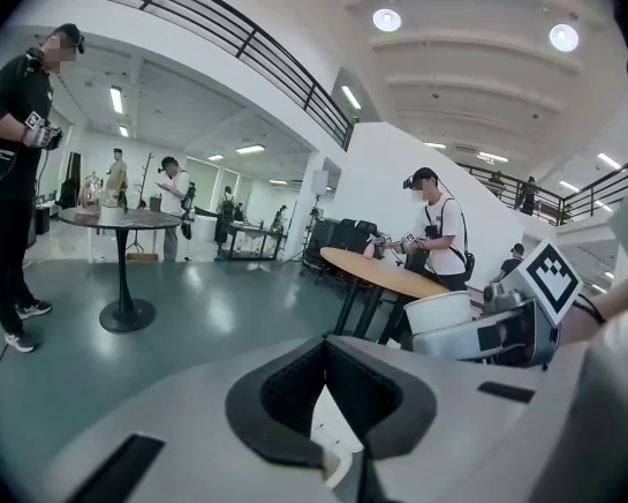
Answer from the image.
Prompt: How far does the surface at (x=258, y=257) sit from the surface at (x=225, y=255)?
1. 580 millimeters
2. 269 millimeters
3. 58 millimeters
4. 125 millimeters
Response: 1

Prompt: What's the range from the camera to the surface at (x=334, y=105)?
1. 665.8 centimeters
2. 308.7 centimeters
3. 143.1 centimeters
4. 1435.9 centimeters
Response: 2

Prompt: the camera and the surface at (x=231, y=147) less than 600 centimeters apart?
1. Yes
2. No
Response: 1

